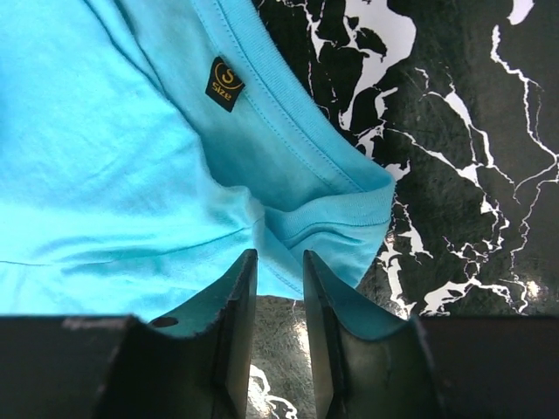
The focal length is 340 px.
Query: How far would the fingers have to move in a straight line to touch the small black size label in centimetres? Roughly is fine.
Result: 8 centimetres
